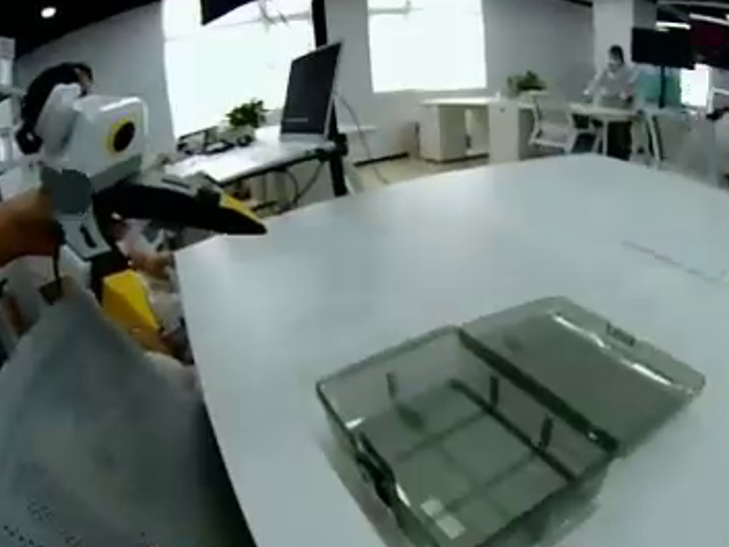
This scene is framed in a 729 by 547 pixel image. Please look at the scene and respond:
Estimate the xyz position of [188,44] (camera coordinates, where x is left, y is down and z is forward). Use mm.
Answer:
(2008, -2560, 4045)

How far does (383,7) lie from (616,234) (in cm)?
506.6

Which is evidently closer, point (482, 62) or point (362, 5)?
point (362, 5)

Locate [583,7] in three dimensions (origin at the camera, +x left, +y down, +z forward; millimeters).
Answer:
(-2810, -4147, 5001)

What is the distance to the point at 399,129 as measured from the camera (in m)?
5.02

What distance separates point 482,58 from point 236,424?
223.92 inches

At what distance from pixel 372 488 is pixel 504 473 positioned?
84mm

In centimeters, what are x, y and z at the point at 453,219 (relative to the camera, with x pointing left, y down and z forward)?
(-14.0, -8.9, 69.9)

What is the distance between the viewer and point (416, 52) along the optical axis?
4.80m

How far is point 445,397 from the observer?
1.039ft

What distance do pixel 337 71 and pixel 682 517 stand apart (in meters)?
0.97

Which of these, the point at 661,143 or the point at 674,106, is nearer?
the point at 661,143

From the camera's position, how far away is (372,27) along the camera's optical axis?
181.00 inches

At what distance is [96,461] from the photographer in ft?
0.72

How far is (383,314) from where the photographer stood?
44.9cm

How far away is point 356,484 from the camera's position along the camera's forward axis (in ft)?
0.84

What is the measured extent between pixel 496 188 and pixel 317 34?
24.28 inches

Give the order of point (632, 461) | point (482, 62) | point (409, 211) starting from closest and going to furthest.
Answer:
point (632, 461) < point (409, 211) < point (482, 62)

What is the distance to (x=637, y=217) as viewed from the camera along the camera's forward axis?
0.65 meters

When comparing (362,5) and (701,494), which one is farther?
(362,5)

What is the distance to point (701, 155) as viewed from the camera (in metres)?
1.61

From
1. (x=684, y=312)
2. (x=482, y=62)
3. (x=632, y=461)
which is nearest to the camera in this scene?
(x=632, y=461)

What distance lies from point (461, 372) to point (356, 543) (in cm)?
15.8
